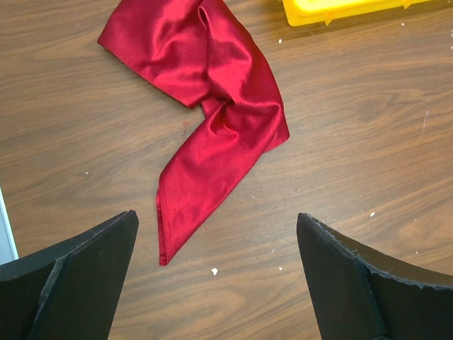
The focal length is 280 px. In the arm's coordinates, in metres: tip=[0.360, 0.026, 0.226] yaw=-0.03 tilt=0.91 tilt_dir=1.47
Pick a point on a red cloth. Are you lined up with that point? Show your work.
Red cloth: at (187, 46)
Where the gripper would land if lowered vertically: (207, 202)
Offset right in the image: about -0.028 m
Offset up in the image: about 0.188 m
Image right, in the arm's axes = (cos(yaw), sin(yaw)) = (cos(-0.03), sin(-0.03)) = (1.000, -0.030)
Image up, in the arm's axes = (-sin(yaw), cos(yaw)) = (0.030, 1.000)
Move = offset right * image right + offset up * image up = -0.028 * (1.000, -0.030) + 0.188 * (0.030, 1.000) = (-0.022, 0.189) m
Goal = tip + move = (0.360, 0.026) + (-0.022, 0.189) = (0.338, 0.215) m
Distance to move = sqrt((-0.022)^2 + 0.189^2) = 0.190 m
Lined up (within 0.02 m)? 0.190 >= 0.02, so no
